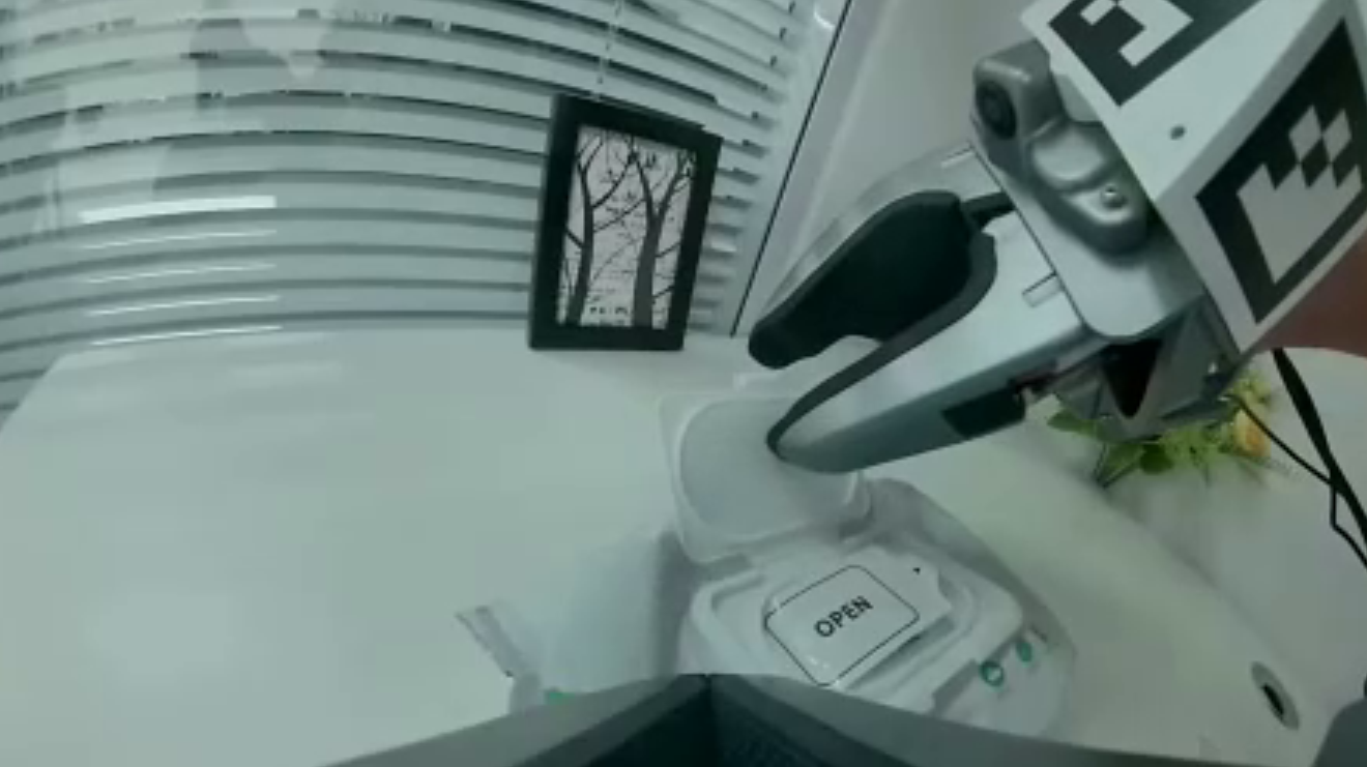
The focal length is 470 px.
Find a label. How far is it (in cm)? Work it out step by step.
Position in the image: (837, 622)
Opposite edges: (818, 582), (866, 659)
Size in pixels = sqrt((866 - 818)^2 + (659 - 582)^2) = 91 px
Physical size ≈ 2.8 cm
Distance = focal length * physical size / size in pixels = 470 * 2.8 / 91 = 14.5 cm
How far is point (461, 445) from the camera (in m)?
0.21
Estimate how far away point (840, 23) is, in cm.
30.0
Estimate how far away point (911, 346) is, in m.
0.12
